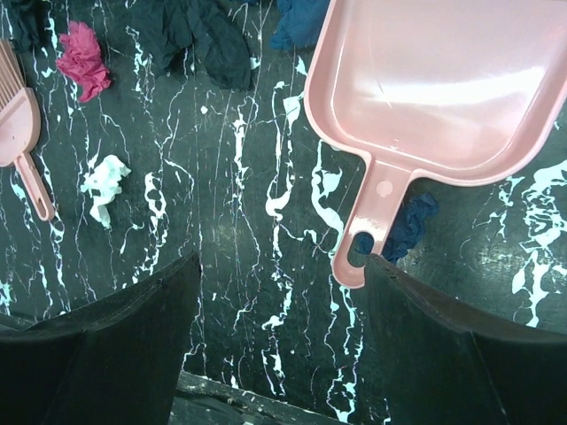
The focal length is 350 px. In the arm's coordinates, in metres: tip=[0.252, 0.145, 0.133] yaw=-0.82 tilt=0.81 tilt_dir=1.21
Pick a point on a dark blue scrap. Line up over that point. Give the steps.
Dark blue scrap: pixel (412, 226)
Spot straight below the gripper: (350, 220)
Gap right in the picture ≈ 0.044 m
Gap up in the picture ≈ 0.002 m
Picture right, in the arm's axes = (cos(yaw), sin(yaw)) = (cos(-0.82), sin(-0.82)) = (0.682, -0.731)
Picture up, in the arm's axes = (-sin(yaw), cos(yaw)) = (0.731, 0.682)
Move = gap right × picture right + gap up × picture up = 0.044 × (0.682, -0.731) + 0.002 × (0.731, 0.682) = (0.031, -0.031) m
Target = tip + move = (0.252, 0.145) + (0.031, -0.031) = (0.283, 0.114) m
Distance to move = √(0.031² + (-0.031)²) = 0.044 m
Already lined up (within 0.02 m)? 0.044 ≥ 0.02, so no
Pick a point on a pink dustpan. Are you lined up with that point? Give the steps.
Pink dustpan: pixel (443, 80)
Spot straight below the gripper: (350, 220)
Gap right in the picture ≈ 0.056 m
Gap up in the picture ≈ 0.094 m
Picture right, in the arm's axes = (cos(yaw), sin(yaw)) = (cos(-0.82), sin(-0.82)) = (0.682, -0.731)
Picture up, in the arm's axes = (-sin(yaw), cos(yaw)) = (0.731, 0.682)
Move = gap right × picture right + gap up × picture up = 0.056 × (0.682, -0.731) + 0.094 × (0.731, 0.682) = (0.107, 0.023) m
Target = tip + move = (0.252, 0.145) + (0.107, 0.023) = (0.359, 0.168) m
Distance to move = √(0.107² + 0.023²) = 0.109 m
Lined up (within 0.02 m)? 0.109 ≥ 0.02, so no
